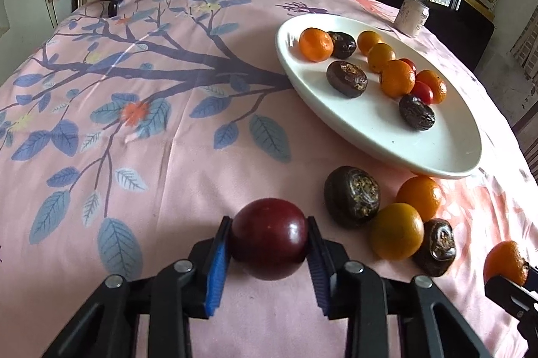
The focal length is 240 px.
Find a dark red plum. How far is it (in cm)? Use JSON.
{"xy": [268, 236], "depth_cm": 9.5}
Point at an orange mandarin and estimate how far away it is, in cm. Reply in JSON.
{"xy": [420, 196], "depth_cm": 13.5}
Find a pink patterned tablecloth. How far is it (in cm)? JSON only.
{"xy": [151, 109], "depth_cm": 17.2}
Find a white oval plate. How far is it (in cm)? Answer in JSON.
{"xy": [433, 156], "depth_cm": 18.9}
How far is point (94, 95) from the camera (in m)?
0.173
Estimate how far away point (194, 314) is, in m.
0.065
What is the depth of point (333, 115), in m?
0.148
